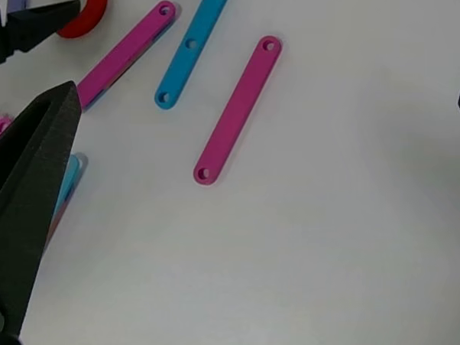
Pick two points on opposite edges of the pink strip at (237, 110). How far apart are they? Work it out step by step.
Actual size ≈ 13.1 cm
Edges: (200, 184), (275, 36)
Apparent size = √((275 - 200)² + (184 - 36)²) = 166 px
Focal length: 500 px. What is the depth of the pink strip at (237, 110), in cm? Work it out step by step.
Distance from the camera = focal length × actual size / apparent size = 500 × 13.1 / 166 = 39.5 cm
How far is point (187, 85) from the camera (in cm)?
41.9
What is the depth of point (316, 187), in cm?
36.3
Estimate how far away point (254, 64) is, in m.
0.397
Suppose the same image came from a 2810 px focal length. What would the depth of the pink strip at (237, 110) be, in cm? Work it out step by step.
Distance from the camera = focal length × actual size / apparent size = 2810 × 13.1 / 166 = 221.8 cm
